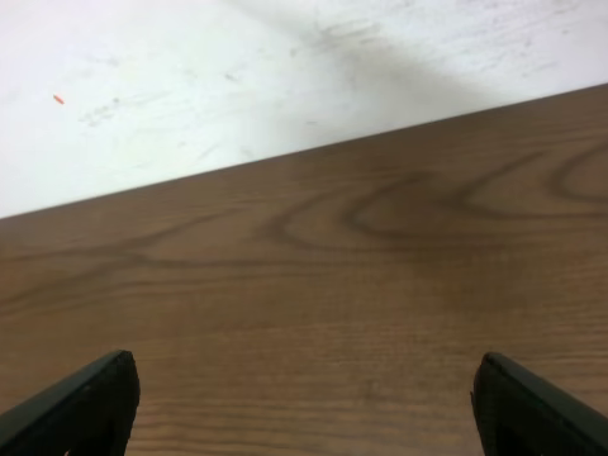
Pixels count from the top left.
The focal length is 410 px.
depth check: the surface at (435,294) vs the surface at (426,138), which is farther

the surface at (426,138)

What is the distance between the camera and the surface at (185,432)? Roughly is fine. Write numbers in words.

forty centimetres

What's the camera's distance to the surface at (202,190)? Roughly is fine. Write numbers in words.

fifty-two centimetres

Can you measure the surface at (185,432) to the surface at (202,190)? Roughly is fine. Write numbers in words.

twenty-eight centimetres

